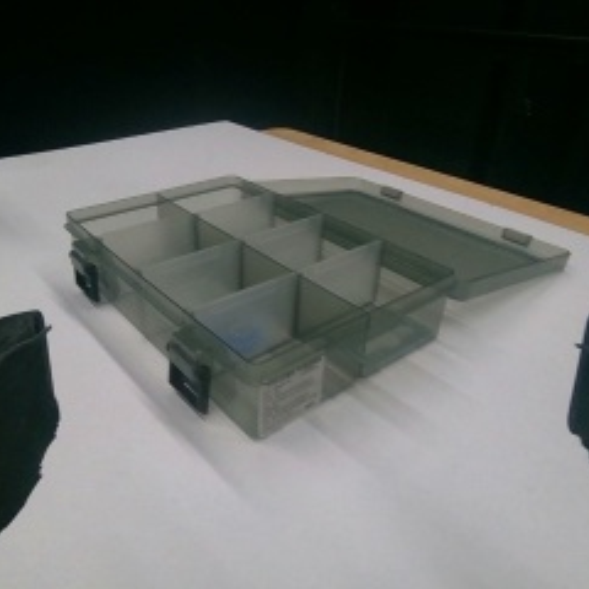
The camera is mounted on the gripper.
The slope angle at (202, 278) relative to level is 90 degrees.
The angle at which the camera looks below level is 29 degrees.
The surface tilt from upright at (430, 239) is 83 degrees.
